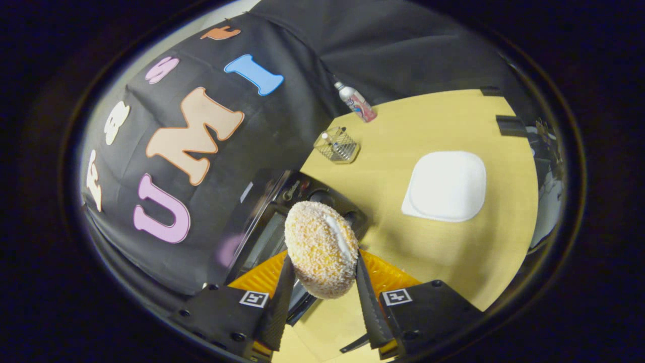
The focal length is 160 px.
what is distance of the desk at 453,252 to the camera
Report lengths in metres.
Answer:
0.159 metres
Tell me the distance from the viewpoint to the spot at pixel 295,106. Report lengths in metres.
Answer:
0.707 metres
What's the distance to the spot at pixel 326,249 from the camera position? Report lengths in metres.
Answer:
0.108 metres
